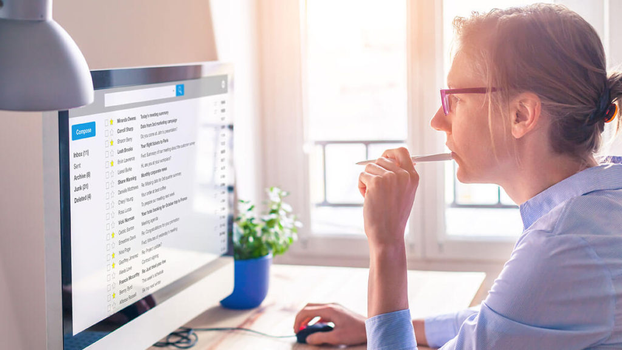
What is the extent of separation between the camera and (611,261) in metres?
0.86

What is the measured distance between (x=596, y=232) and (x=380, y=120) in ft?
6.00

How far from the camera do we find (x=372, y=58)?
8.70 ft

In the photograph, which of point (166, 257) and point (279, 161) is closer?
point (166, 257)

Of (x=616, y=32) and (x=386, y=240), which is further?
(x=616, y=32)

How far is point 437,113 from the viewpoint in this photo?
1.14 metres

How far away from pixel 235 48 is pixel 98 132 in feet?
4.84

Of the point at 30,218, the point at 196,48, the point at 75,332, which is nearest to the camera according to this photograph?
the point at 75,332

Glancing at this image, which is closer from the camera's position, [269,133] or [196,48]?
[196,48]

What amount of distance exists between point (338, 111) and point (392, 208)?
1659 millimetres

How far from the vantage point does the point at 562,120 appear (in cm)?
98

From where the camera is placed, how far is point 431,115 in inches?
101

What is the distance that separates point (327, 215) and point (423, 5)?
3.12 feet

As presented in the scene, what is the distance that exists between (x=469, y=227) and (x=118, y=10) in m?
1.70

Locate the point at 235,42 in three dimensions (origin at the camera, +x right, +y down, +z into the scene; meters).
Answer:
(-0.28, -0.49, 2.41)

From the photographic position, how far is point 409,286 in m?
1.75

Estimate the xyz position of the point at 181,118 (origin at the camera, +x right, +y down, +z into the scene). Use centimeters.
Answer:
(-25, -11, 125)

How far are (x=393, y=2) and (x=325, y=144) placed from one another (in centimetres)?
66

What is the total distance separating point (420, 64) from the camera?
8.39 ft

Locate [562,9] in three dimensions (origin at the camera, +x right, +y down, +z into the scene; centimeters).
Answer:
(39, -26, 101)

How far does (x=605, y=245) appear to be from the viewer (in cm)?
86

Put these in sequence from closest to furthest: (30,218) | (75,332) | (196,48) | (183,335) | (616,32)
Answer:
(75,332) < (30,218) < (183,335) < (196,48) < (616,32)

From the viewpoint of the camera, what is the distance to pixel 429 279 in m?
1.82
